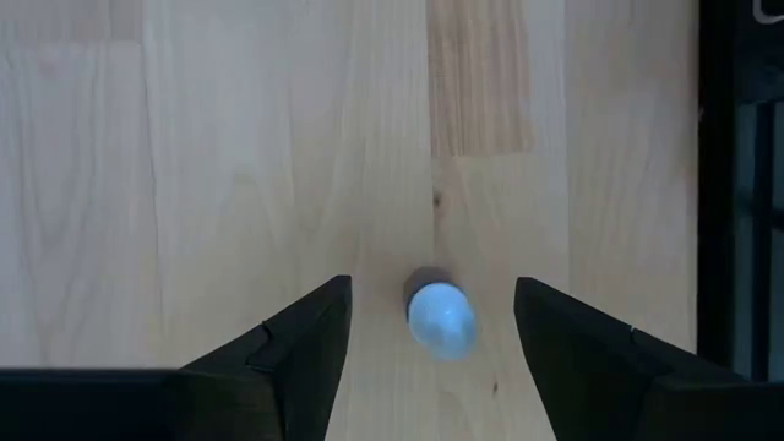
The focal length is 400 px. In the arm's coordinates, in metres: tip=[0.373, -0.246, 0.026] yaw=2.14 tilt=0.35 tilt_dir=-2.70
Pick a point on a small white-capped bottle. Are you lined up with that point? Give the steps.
Small white-capped bottle: pixel (440, 315)
Going straight down, the gripper lands at: (432, 293)
Offset right in the picture ≈ 0.001 m
Offset up in the picture ≈ -0.004 m
Picture right, in the arm's axes = (cos(yaw), sin(yaw)) = (cos(2.14), sin(2.14)) = (-0.539, 0.842)
Picture up, in the arm's axes = (-sin(yaw), cos(yaw)) = (-0.842, -0.539)
Move = offset right · picture right + offset up · picture up = 0.001 · (-0.539, 0.842) + (-0.004) · (-0.842, -0.539) = (0.003, 0.003) m
New position = tip + move = (0.373, -0.246) + (0.003, 0.003) = (0.376, -0.243) m
Length of the move = √(0.003² + 0.003²) = 0.004 m
Lined up (within 0.02 m)? 0.004 < 0.02, so yes
